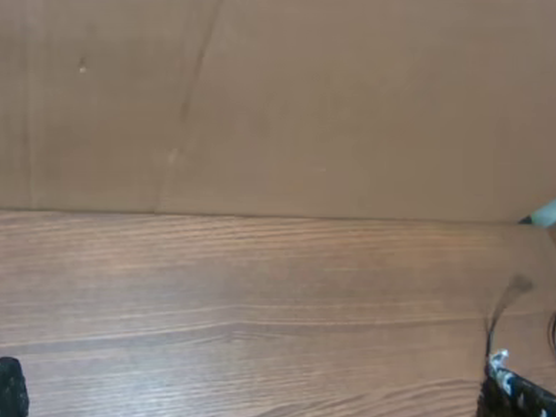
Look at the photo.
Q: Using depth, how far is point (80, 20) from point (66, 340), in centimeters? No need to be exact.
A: 32 centimeters.
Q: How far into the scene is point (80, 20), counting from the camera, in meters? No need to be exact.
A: 0.36 meters.
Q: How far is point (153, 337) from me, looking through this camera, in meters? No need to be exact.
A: 0.52 meters.
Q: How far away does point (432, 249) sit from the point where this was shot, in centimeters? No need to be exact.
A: 76 centimeters.
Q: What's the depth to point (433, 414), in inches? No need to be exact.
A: 24 inches.
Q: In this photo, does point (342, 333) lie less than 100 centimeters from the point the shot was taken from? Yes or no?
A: Yes.
